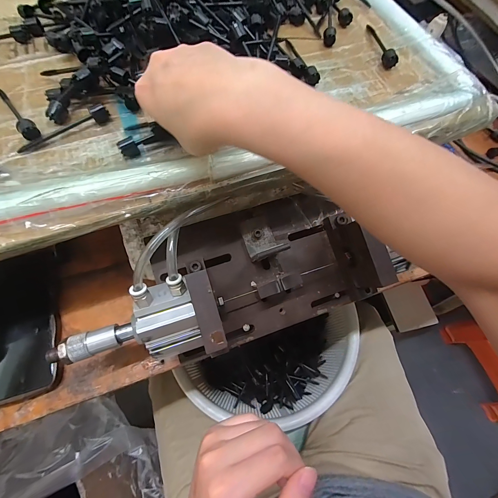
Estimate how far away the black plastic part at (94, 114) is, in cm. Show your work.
Edges: (17, 150), (110, 118)
Physical size ≈ 9.4 cm
Size in pixels = √((110 - 17)² + (150 - 118)²) = 98 px
Focal length ≈ 270 px
Distance from the camera = focal length × physical size / size in pixels = 270 × 9.4 / 98 = 25.9 cm
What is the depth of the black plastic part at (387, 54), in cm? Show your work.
Edges: (368, 24), (389, 70)
Physical size ≈ 6.2 cm
Size in pixels = √((389 - 368)² + (70 - 24)²) = 51 px
Distance from the camera = focal length × physical size / size in pixels = 270 × 6.2 / 51 = 32.8 cm
